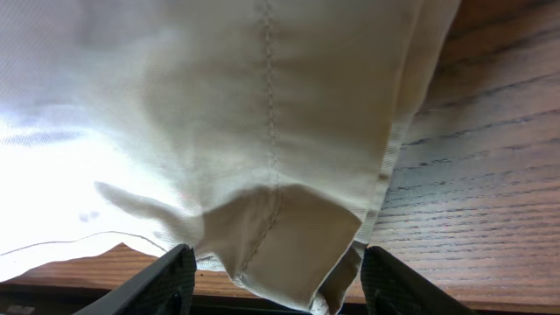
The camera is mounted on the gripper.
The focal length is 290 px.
Euclidean distance, fingertips → the beige cloth at x=205, y=116?
Answer:
0.05 meters.
